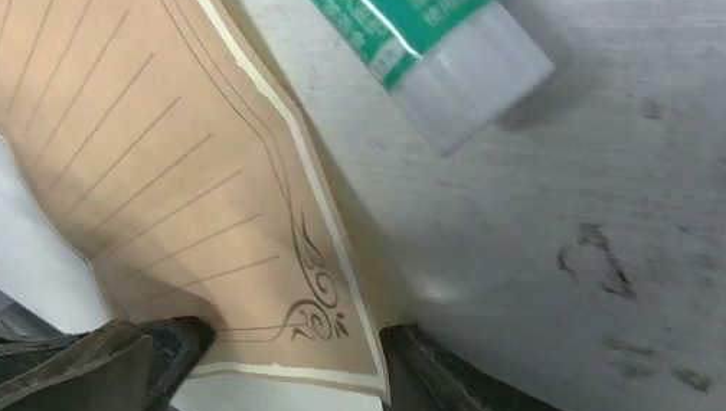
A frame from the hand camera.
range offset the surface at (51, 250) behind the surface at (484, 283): 0.18 m
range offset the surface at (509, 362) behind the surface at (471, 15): 0.05 m
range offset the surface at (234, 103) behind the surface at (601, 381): 0.03 m
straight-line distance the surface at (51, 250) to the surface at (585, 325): 0.28 m
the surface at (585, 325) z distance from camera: 0.12 m
